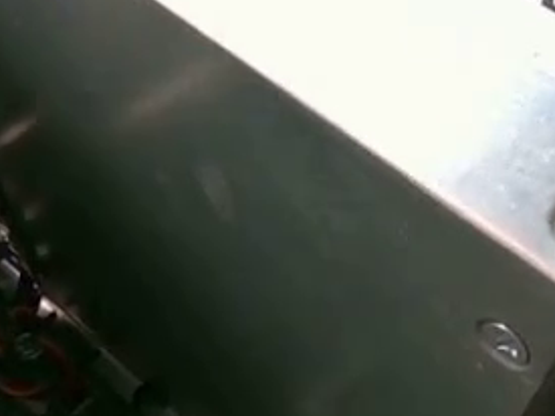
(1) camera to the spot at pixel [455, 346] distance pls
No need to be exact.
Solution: 8 cm
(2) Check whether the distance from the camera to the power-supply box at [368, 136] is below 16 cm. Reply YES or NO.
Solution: YES
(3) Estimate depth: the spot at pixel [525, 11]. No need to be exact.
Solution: 8 cm
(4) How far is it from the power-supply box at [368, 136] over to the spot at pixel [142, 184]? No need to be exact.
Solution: 6 cm
